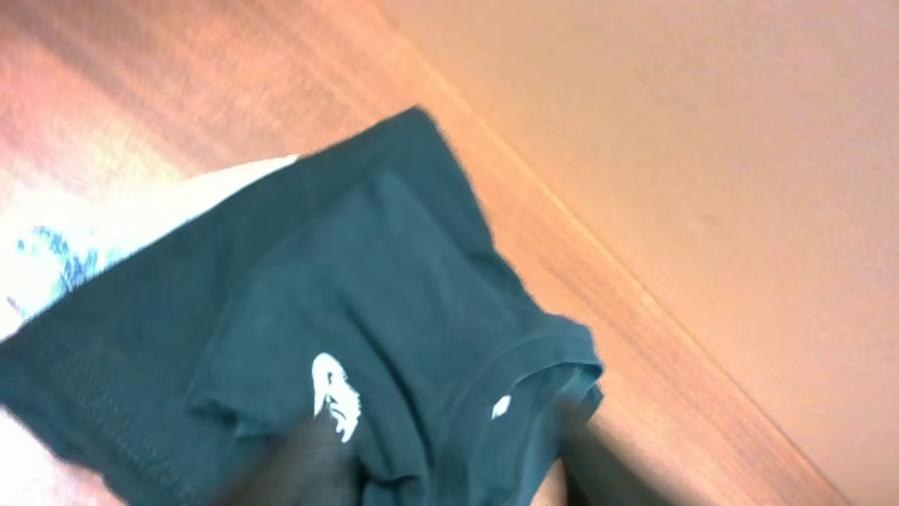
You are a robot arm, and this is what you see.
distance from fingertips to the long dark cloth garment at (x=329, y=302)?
approximately 137 millimeters
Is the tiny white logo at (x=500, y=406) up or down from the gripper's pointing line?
down
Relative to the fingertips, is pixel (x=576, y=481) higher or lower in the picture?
lower
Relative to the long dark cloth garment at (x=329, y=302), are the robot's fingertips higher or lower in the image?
lower
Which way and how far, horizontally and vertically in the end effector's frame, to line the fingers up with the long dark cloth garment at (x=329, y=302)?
left by 57 millimeters and down by 45 millimeters
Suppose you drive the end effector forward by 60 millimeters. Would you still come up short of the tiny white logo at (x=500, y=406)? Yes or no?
yes
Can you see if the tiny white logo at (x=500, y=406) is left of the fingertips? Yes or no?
no
